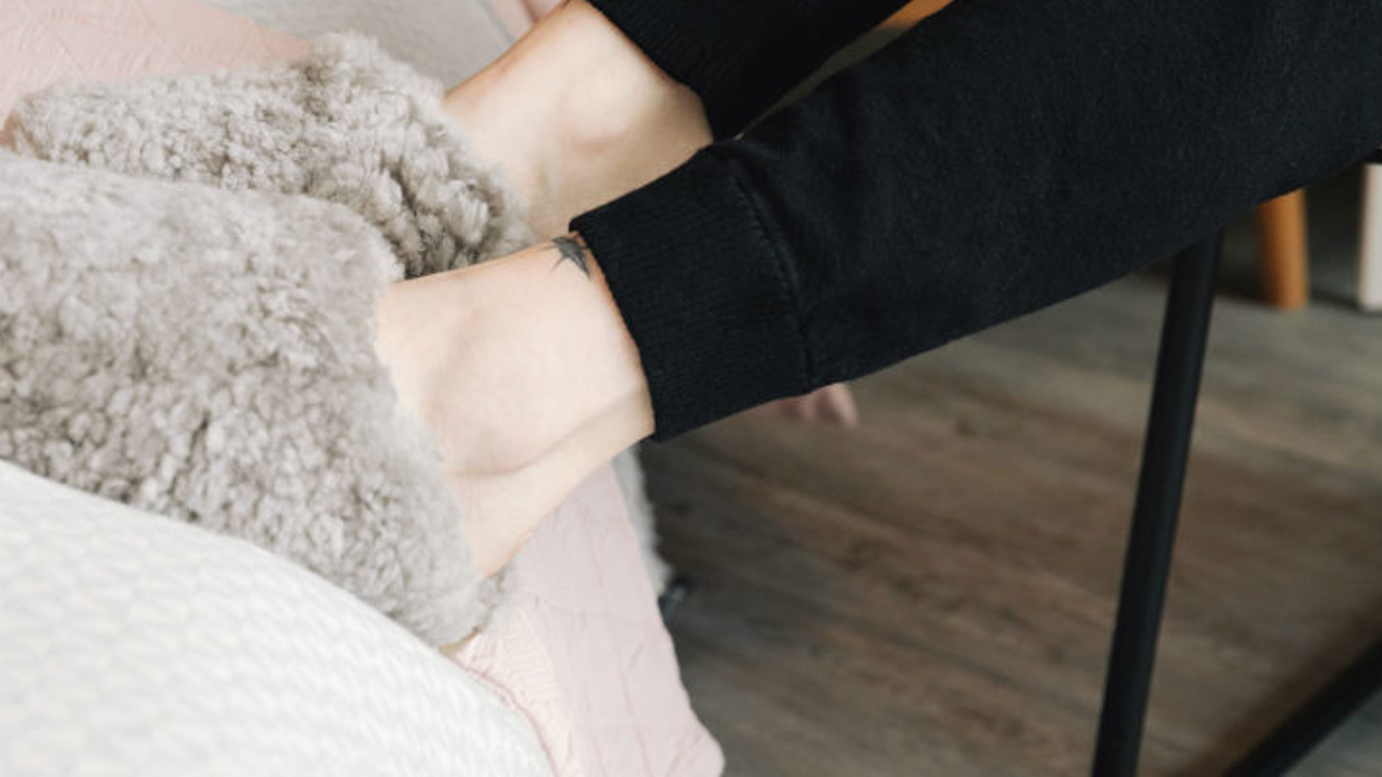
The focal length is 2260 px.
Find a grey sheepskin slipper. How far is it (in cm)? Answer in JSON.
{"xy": [170, 363], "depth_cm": 70.9}
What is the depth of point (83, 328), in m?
0.707
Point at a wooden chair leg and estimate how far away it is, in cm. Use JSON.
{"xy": [1381, 232], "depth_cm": 153.7}
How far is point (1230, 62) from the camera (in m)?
0.765
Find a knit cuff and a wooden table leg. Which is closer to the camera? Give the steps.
Knit cuff: pixel (698, 294), depth ≈ 75.0 cm
Wooden table leg: pixel (1284, 251), depth ≈ 154.3 cm
Comparison: 75.0 < 154.3
Closer: knit cuff
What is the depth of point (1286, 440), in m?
1.363
